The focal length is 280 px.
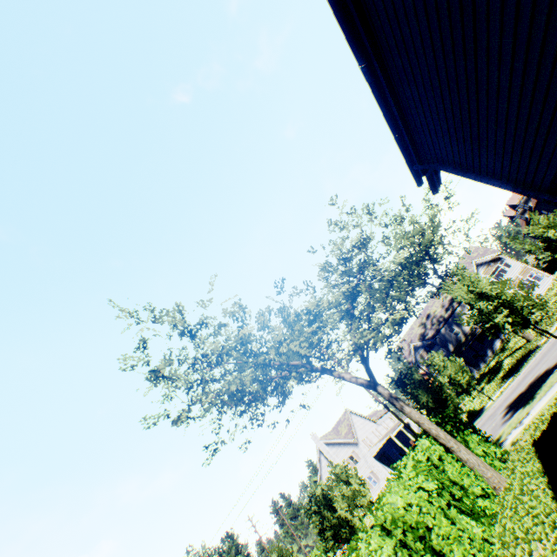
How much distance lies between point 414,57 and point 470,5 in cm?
138

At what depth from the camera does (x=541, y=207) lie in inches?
1538

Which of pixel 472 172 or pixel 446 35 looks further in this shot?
pixel 472 172

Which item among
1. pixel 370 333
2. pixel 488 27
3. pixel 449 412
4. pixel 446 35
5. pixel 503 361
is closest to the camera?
pixel 488 27

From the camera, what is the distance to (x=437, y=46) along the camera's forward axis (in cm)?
448

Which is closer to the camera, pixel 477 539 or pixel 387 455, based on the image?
pixel 477 539

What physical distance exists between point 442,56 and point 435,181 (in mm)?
5835

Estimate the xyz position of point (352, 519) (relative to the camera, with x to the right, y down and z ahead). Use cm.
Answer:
(540, 1746, 2020)

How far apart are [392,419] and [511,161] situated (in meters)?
63.2

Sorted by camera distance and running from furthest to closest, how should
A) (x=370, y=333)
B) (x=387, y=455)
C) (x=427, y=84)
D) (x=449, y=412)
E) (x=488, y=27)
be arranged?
1. (x=387, y=455)
2. (x=449, y=412)
3. (x=370, y=333)
4. (x=427, y=84)
5. (x=488, y=27)

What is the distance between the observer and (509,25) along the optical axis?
359 cm

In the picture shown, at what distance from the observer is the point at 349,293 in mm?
14992

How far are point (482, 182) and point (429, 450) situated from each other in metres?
9.19

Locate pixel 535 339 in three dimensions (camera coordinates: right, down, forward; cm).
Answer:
(2480, 592, 2686)

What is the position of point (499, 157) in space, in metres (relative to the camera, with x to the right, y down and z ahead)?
(5.01, -2.75, 6.30)

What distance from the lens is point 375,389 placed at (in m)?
12.4

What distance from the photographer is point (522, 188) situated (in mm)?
6848

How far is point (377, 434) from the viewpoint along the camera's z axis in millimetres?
50250

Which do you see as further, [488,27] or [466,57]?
[466,57]

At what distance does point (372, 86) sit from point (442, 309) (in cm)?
4626

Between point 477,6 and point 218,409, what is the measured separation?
17.2 metres

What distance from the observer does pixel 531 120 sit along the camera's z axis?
484 centimetres

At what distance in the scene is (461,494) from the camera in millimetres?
8414
